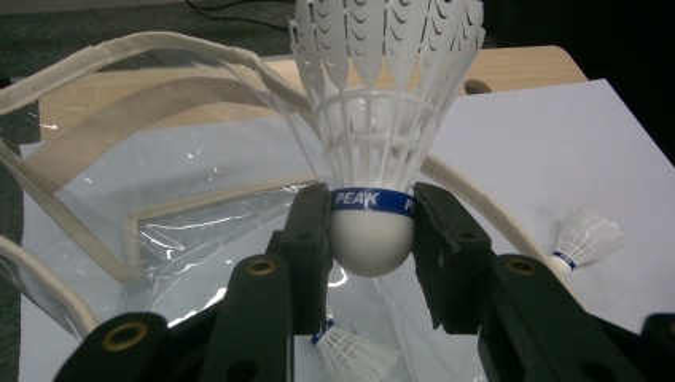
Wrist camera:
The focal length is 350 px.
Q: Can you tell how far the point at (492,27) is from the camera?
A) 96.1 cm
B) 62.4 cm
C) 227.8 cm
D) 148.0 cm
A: D
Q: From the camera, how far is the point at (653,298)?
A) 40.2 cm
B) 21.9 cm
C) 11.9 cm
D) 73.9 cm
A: A
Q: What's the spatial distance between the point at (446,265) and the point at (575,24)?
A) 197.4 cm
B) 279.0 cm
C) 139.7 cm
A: C
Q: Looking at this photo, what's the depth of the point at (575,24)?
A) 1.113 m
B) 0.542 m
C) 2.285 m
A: A
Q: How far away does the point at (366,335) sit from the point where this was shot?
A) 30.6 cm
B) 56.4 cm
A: A
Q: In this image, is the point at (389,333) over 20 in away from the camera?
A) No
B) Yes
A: A
